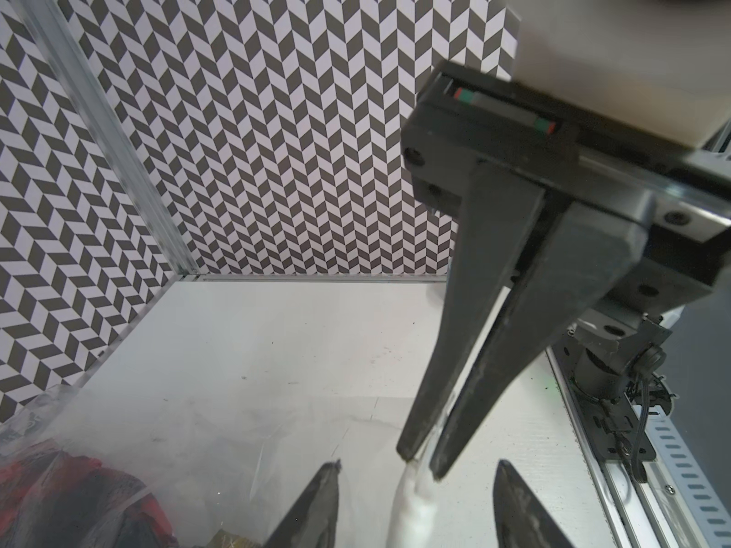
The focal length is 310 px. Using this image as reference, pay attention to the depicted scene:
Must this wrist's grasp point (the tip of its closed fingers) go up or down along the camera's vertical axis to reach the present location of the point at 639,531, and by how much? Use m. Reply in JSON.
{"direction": "down", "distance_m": 0.187}

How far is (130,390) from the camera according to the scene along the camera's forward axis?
47.1cm

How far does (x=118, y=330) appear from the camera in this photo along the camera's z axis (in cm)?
55.6

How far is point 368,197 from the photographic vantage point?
1.898ft

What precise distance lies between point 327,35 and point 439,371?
0.49 m

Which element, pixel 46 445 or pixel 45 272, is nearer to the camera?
pixel 46 445

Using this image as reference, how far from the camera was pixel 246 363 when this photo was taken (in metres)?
0.48

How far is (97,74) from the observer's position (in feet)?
1.65

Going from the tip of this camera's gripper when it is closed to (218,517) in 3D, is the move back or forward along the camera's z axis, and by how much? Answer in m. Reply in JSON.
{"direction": "forward", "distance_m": 0.234}

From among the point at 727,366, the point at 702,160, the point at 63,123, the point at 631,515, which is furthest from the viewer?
the point at 63,123

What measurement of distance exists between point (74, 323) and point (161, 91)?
0.36 metres

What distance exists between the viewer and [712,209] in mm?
70

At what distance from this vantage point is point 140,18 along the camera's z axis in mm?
458

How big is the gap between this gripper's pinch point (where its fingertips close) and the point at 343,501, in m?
0.29

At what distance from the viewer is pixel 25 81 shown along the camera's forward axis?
0.44 metres

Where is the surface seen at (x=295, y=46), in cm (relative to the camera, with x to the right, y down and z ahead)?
(-9.6, -30.1, 45.2)

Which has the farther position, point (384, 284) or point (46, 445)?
point (384, 284)

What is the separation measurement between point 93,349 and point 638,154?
2.242 feet

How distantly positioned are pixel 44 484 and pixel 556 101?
548 mm

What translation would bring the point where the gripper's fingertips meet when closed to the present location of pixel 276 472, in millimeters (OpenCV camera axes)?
(-109, 163, 264)

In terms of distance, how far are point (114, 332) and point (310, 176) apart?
41.7cm

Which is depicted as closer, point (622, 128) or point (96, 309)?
point (622, 128)

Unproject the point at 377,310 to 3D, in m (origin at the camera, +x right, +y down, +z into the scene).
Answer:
(0.025, 0.062, 0.540)

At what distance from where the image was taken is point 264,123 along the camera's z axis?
520mm

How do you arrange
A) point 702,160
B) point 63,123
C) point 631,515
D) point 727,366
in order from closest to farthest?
point 702,160
point 631,515
point 727,366
point 63,123

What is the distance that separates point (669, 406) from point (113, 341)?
0.84 metres

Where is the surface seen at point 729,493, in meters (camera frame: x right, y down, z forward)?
(0.390, 0.221, 0.288)
